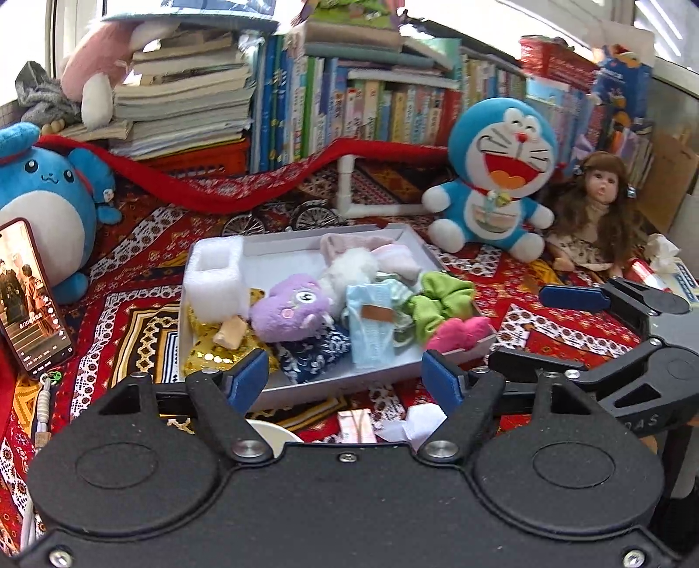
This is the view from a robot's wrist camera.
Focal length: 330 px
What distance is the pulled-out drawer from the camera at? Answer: No pulled-out drawer in this image.
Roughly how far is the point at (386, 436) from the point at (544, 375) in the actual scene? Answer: 0.18 meters.
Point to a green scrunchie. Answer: (441, 299)
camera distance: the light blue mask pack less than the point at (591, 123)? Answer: Yes.
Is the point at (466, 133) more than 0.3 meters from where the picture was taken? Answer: Yes.
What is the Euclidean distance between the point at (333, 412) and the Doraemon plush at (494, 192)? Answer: 0.36 meters.
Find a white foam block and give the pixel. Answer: (214, 280)
